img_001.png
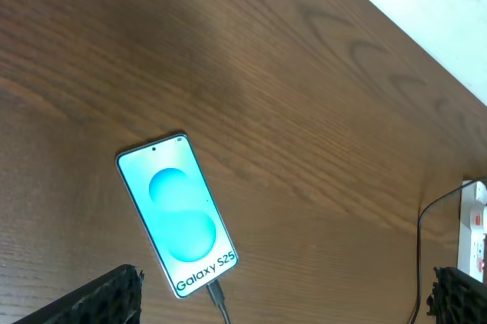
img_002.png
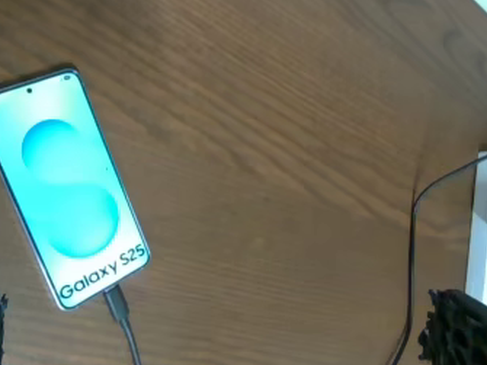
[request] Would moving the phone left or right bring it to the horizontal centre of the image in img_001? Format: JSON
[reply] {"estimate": "right"}
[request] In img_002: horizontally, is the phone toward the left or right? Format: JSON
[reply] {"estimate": "left"}
